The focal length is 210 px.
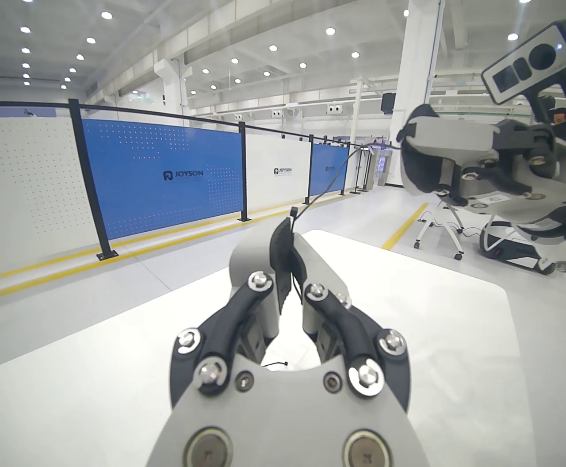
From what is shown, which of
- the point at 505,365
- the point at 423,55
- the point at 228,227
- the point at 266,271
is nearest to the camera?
the point at 266,271

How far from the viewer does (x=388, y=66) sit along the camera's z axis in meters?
5.12

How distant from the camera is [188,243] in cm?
202.6

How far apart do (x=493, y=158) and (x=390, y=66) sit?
6940 millimetres

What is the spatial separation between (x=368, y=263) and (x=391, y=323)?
0.23 m

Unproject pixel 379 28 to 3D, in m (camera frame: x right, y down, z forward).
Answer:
(2.153, -4.849, 4.634)

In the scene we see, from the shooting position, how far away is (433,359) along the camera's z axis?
318 mm

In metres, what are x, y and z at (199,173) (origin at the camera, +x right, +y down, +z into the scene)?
(-0.900, -0.615, 2.140)

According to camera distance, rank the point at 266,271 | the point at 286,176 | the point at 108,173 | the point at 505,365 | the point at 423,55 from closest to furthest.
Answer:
1. the point at 266,271
2. the point at 505,365
3. the point at 108,173
4. the point at 286,176
5. the point at 423,55

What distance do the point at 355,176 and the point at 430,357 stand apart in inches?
181.81

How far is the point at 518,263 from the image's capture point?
184.5 centimetres

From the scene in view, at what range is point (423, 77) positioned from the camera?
382.7 centimetres

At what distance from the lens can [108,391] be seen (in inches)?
9.92

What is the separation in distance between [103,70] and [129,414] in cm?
855.7

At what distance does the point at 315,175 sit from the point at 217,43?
5.11 metres

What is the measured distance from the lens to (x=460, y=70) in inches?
169.08

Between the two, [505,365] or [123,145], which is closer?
[505,365]

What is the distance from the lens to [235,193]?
253.8 centimetres

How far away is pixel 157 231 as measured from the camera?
7.343 feet

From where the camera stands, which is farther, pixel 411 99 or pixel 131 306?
pixel 411 99

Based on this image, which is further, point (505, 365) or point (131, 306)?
point (131, 306)

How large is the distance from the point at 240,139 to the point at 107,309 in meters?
1.97

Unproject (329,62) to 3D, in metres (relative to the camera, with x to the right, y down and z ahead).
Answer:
(1.100, -4.533, 5.424)
